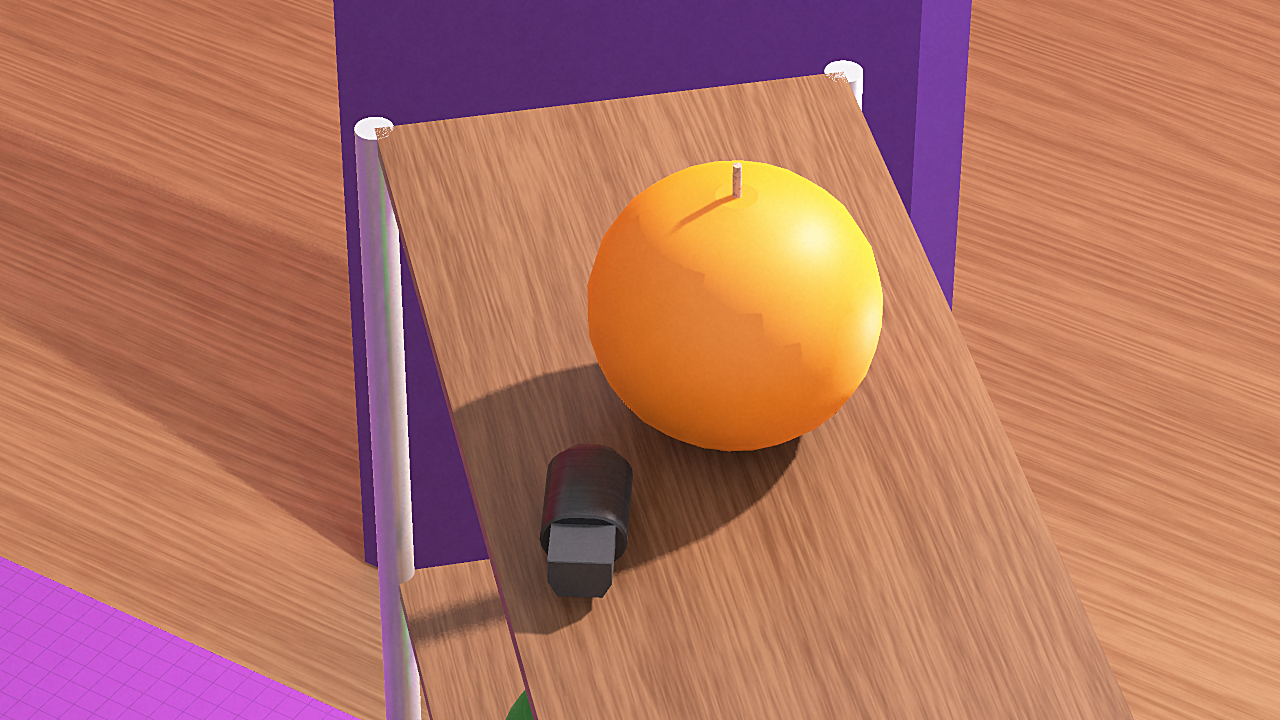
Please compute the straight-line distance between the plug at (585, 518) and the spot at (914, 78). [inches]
It's about 65.5 inches.

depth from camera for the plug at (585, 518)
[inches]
It's roughly 41.2 inches from the lens.

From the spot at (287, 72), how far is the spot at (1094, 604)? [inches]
Approximately 42.1 inches.

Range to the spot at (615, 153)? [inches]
It's 47.5 inches away.

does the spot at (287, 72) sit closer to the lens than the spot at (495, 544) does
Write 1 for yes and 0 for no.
0

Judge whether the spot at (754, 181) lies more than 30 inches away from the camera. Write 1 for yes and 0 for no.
1

